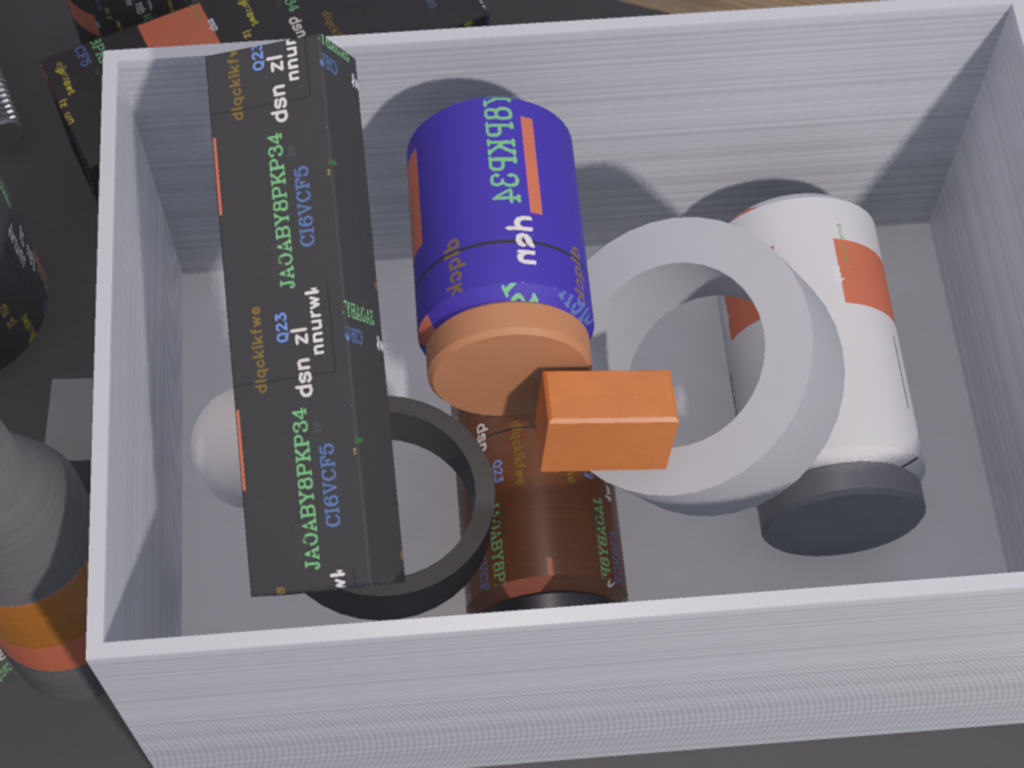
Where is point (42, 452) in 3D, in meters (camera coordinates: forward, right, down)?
(0.661, -0.172, 0.025)

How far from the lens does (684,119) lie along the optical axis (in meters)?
0.799

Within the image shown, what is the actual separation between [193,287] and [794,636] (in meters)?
0.368

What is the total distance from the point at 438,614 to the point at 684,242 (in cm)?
20.3

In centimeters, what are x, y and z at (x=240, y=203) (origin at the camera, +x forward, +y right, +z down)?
(66.0, -10.0, -6.6)

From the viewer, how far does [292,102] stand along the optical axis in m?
0.658

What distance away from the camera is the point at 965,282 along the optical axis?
83.9 cm

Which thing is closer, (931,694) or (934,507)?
(931,694)

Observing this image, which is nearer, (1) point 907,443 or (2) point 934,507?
(1) point 907,443

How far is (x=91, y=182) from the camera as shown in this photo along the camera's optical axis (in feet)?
2.823

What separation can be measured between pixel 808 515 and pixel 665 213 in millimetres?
180

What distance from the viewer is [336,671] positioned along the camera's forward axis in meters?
0.645

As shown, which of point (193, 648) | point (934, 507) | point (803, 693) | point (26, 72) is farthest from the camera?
point (26, 72)

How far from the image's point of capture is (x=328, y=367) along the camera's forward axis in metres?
0.645

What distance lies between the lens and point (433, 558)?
0.810 m

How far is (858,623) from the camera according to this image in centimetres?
64.5

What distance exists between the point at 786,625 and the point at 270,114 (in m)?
0.263
